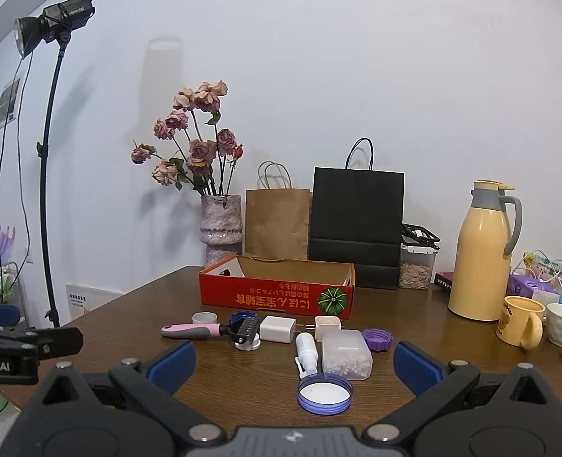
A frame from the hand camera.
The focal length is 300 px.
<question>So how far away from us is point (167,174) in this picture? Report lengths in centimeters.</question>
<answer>80.8 centimetres</answer>
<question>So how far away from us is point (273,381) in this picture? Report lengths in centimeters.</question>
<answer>35.5 centimetres</answer>
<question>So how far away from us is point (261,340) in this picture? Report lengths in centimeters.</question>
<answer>47.3 centimetres</answer>
